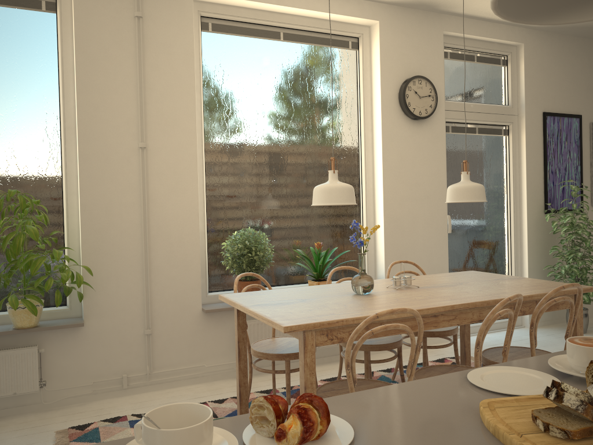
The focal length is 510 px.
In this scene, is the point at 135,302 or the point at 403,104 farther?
the point at 403,104

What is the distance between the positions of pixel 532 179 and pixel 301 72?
8.32 ft

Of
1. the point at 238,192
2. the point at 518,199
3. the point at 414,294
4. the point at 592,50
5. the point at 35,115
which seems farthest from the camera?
the point at 592,50

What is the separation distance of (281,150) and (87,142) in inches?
56.8

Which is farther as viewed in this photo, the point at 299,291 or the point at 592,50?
the point at 592,50

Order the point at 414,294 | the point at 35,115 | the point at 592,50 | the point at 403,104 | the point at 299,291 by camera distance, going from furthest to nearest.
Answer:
1. the point at 592,50
2. the point at 403,104
3. the point at 35,115
4. the point at 299,291
5. the point at 414,294

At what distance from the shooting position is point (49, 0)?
3.38 m

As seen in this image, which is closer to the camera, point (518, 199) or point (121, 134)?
point (121, 134)

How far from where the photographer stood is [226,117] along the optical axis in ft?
12.7

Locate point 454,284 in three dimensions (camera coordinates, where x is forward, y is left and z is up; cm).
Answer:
(291, -90, -37)

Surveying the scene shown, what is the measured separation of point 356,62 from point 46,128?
2482 mm

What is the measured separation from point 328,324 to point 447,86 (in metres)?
3.35

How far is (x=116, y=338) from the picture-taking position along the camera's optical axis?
3.39 metres

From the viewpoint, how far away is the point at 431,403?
2.90 ft

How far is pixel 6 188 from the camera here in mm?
3277

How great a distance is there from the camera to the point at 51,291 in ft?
11.1

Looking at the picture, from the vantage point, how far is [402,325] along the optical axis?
1.98 metres

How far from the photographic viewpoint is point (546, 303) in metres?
2.41

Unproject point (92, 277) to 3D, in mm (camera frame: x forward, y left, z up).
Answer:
(3330, 1324, -383)

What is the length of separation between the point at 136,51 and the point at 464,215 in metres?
3.15

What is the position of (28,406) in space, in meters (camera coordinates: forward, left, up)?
(3.17, 1.66, -1.16)

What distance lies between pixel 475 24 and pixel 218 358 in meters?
3.68

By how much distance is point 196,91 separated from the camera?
3.75 metres
